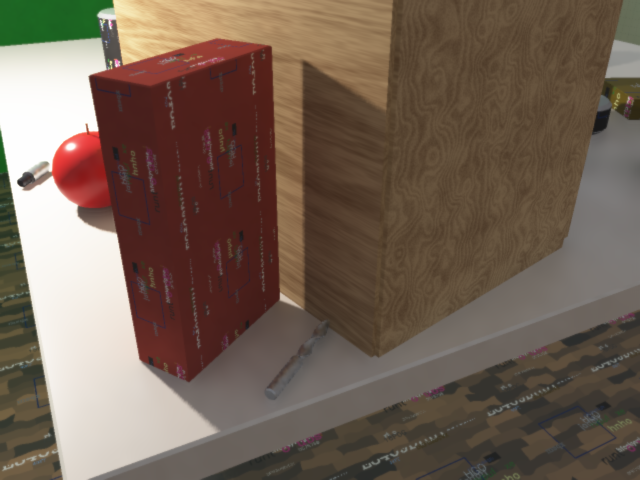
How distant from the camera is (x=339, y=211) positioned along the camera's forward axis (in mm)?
360

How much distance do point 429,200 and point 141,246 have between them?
16.3 centimetres

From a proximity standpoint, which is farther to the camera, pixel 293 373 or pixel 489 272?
pixel 489 272

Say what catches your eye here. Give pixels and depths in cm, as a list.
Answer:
- box (192, 195): 32.1 cm

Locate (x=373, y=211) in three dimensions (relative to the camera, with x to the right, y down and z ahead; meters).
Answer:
(0.029, -0.016, 0.337)

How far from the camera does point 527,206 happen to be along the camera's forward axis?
17.17 inches

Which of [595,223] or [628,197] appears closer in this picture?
[595,223]

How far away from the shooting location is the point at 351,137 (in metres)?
0.331

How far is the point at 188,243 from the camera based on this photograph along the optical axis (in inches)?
12.91

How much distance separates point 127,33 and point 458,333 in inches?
13.87

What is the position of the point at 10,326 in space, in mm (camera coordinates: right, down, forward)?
(-957, 267, 1899)

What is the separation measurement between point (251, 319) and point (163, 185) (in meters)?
0.138

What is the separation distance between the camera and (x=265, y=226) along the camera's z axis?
393 mm

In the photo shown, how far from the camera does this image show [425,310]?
39.9 cm

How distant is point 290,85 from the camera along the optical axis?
0.358 m

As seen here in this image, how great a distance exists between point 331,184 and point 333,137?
0.095 feet

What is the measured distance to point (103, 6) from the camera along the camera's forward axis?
112.99 inches

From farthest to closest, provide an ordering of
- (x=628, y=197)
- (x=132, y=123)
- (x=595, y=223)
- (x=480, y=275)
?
(x=628, y=197) > (x=595, y=223) > (x=480, y=275) > (x=132, y=123)
